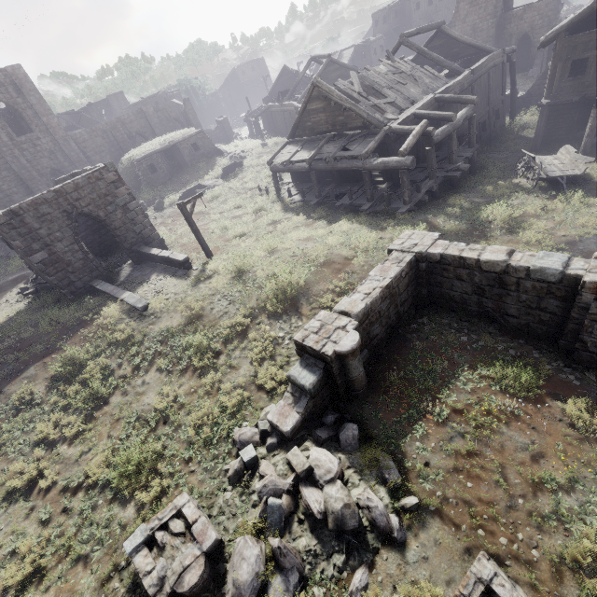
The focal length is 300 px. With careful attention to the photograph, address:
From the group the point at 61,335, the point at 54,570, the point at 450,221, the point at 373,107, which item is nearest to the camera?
the point at 54,570

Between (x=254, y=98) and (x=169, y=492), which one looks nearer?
(x=169, y=492)

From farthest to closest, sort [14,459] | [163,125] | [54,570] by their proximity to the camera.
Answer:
1. [163,125]
2. [14,459]
3. [54,570]

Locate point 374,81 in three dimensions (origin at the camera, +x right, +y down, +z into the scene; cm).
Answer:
(484, -1380, 1900)

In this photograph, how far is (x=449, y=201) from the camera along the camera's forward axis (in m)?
15.6

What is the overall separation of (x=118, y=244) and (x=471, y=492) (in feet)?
80.5

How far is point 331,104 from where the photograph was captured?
58.5 ft

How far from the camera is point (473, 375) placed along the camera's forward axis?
318 inches

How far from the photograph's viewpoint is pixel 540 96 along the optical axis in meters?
27.5

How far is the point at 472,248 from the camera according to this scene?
8.82 m

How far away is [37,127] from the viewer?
28.5 meters

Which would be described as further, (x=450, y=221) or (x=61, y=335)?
(x=450, y=221)

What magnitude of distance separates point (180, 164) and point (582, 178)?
32766 mm

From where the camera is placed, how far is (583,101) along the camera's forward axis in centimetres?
1886

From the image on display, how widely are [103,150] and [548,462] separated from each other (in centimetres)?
4242

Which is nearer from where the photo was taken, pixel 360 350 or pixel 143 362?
pixel 360 350

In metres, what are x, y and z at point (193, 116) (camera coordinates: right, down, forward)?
(-13.75, -23.90, 39.12)

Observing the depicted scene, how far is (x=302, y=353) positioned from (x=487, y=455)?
15.4 ft

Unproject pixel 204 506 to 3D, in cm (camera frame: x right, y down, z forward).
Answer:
(-211, 470, 673)

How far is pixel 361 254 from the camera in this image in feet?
44.1

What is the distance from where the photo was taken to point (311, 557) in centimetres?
559

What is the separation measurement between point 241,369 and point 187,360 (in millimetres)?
2130

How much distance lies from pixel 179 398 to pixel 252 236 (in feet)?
38.8
